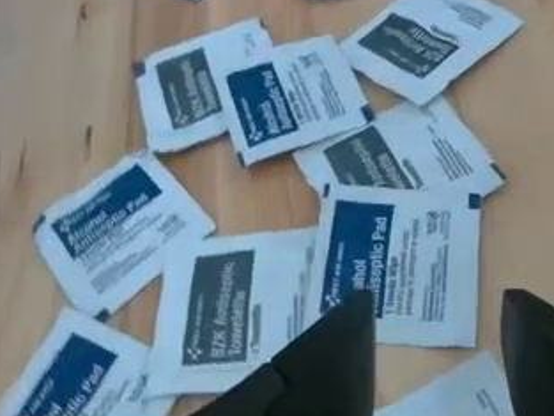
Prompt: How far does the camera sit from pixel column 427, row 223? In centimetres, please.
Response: 17.1 centimetres.

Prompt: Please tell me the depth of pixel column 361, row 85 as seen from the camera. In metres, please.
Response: 0.208 metres.

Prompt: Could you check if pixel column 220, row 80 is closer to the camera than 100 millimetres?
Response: Nope.

